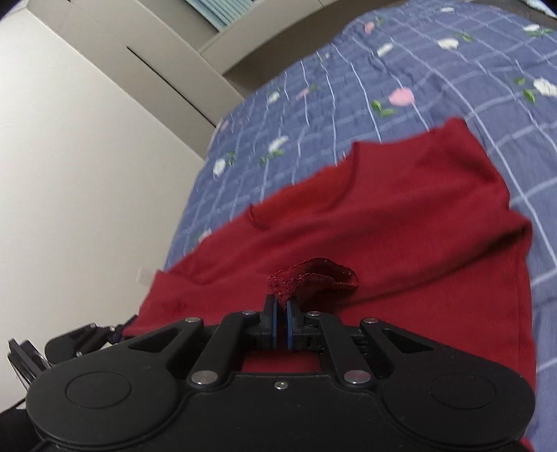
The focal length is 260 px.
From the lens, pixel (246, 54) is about 112.1 cm away.
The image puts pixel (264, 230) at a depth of 32.6 cm.
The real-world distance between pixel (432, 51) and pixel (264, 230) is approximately 45.4 cm.
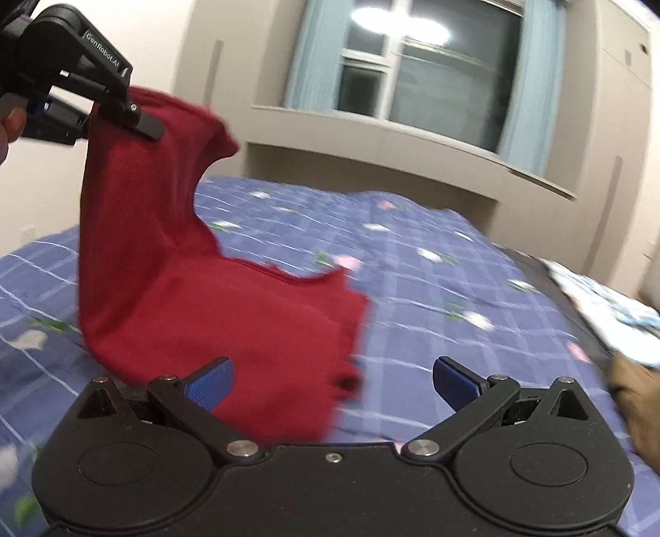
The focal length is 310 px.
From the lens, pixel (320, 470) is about 5.0 cm away.
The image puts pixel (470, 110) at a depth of 178.1 cm.
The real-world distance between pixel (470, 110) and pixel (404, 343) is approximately 216.0 cm.
